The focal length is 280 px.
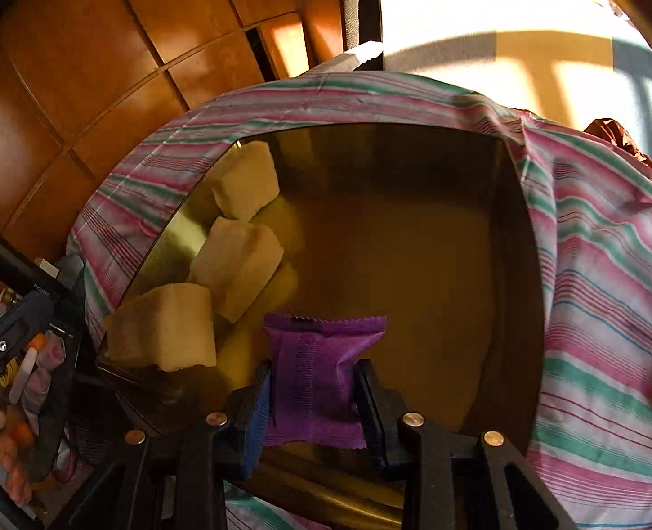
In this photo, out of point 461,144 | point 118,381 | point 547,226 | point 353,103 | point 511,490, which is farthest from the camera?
point 353,103

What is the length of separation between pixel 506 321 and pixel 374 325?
0.104 meters

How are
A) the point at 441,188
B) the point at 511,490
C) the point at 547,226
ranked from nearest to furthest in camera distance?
1. the point at 511,490
2. the point at 547,226
3. the point at 441,188

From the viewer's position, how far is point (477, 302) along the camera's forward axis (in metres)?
0.168

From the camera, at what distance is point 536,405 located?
0.081 m

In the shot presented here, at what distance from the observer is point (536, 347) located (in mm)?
99

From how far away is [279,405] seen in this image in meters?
0.098

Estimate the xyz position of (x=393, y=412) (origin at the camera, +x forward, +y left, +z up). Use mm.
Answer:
(81, -23, -49)

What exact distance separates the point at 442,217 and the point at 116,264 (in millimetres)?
390

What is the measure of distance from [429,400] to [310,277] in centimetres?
12.2

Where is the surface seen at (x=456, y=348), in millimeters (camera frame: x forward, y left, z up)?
(155, -83, -51)

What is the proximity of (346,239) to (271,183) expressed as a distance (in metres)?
0.096

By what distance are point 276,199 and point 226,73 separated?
0.900 meters

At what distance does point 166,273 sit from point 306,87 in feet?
1.370

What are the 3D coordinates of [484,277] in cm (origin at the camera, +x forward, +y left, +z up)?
(17.6, -11.5, -0.6)

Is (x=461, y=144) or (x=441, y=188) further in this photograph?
(x=441, y=188)

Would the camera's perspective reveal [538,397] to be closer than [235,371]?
Yes

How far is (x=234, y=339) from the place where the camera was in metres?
0.193

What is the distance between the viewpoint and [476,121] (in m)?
0.282

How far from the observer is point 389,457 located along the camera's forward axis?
6.3 cm

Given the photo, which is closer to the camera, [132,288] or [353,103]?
[132,288]

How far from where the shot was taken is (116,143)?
1.921 feet

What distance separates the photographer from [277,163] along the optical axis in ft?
0.955
